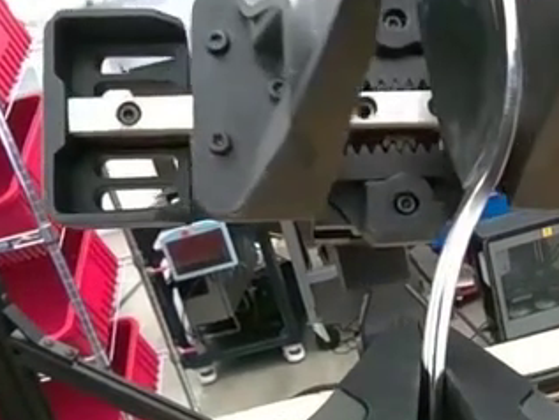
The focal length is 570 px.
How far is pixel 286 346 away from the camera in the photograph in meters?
2.784

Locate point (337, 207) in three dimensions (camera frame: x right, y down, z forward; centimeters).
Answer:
(1.7, -0.1, 16.0)

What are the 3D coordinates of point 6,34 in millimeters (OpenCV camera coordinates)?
(-689, -447, 1591)

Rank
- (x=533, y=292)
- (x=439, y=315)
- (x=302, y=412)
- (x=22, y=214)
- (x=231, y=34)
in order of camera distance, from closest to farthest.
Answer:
(x=439, y=315)
(x=231, y=34)
(x=302, y=412)
(x=22, y=214)
(x=533, y=292)

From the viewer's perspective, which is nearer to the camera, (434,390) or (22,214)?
(434,390)

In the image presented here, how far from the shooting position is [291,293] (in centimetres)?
286.5

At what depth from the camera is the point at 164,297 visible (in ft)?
8.984

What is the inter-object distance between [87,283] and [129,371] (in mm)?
278

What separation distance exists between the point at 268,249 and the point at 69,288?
1393 mm

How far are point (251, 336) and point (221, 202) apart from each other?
279.9cm

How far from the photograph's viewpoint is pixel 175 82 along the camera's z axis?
0.533 ft

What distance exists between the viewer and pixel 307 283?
2766 millimetres

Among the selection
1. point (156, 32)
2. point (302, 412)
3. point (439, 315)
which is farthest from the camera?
point (302, 412)

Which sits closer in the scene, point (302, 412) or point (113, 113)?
point (113, 113)

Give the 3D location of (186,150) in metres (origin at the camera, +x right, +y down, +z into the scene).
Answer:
(-0.024, -0.016, 0.160)

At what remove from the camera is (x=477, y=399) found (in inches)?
2.64

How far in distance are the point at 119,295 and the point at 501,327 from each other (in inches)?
57.28

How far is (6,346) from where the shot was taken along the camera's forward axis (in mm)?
540

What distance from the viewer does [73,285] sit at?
4.984 ft

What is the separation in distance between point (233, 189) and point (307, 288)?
2.659m

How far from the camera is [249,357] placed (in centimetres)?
292.2

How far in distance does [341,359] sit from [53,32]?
257.3 cm
